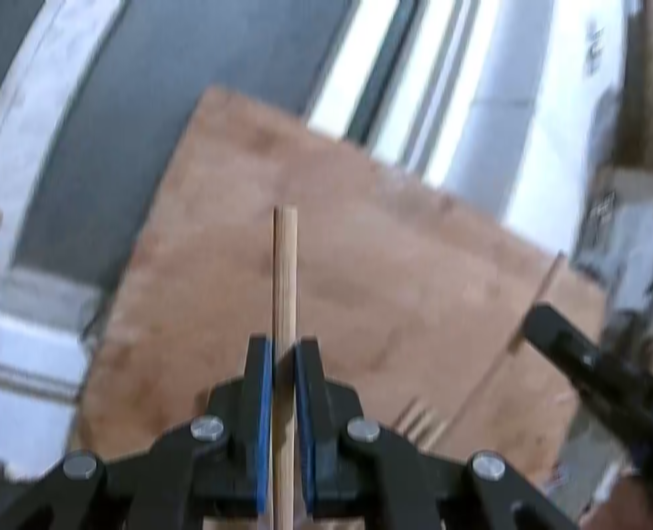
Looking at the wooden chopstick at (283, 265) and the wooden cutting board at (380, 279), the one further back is the wooden cutting board.
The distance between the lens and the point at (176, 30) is 0.301 m.
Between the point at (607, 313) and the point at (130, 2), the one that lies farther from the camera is the point at (607, 313).
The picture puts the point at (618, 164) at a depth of 0.529 m.
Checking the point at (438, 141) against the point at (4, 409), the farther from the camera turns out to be the point at (438, 141).
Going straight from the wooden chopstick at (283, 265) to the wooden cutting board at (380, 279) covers 0.224 m.
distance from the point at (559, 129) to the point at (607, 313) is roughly 0.263 m
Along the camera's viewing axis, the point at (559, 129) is 0.445 m out.
